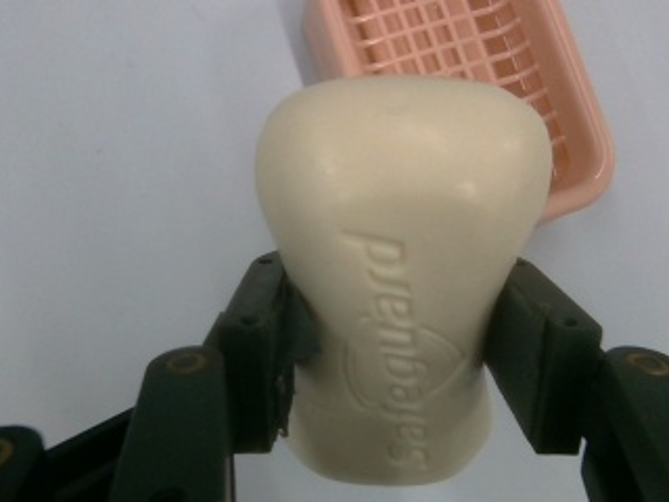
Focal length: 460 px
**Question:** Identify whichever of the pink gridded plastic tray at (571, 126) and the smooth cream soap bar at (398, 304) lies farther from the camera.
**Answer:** pink gridded plastic tray

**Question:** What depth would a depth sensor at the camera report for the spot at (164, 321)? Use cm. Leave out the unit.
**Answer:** 18

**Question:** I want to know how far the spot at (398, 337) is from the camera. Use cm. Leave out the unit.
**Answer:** 8

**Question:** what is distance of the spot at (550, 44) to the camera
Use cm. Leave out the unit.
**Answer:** 16

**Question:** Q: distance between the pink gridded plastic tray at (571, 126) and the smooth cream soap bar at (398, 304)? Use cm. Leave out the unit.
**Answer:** 12

